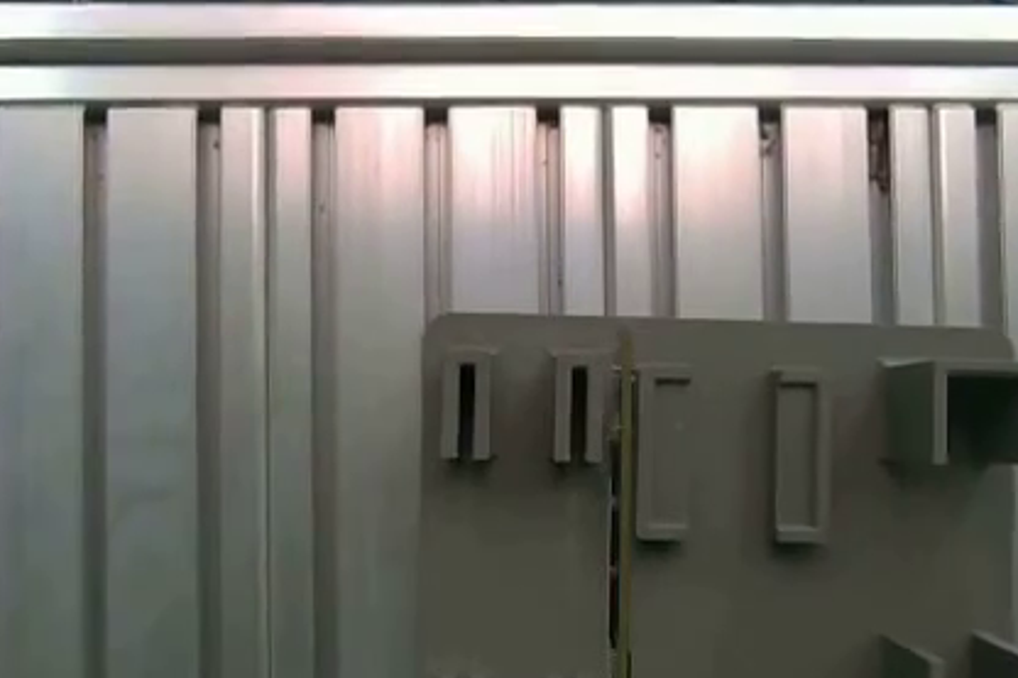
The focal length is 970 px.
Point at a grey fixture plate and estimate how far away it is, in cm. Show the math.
Location: (794, 547)
Opposite edges: (420, 567), (1009, 596)
Span in pixels = sqrt((1009 - 420)^2 + (596 - 567)^2) = 590 px
Actual span ≈ 20.6 cm
Distance from the camera = focal length * actual span / span in pixels = 970 * 20.6 / 590 = 33.9 cm
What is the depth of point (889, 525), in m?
0.337
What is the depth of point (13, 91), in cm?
33.8
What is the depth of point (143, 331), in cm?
33.8
